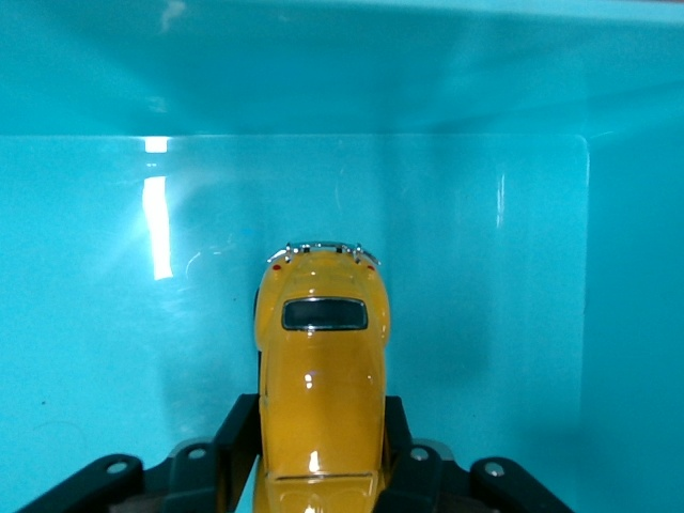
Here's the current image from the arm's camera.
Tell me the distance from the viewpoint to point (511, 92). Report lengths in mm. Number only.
131
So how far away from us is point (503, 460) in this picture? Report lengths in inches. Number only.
4.3
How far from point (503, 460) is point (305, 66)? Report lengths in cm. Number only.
11.5
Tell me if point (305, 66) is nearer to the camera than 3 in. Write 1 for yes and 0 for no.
0
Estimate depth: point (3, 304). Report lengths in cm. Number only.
15.7
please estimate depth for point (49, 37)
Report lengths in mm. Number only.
83
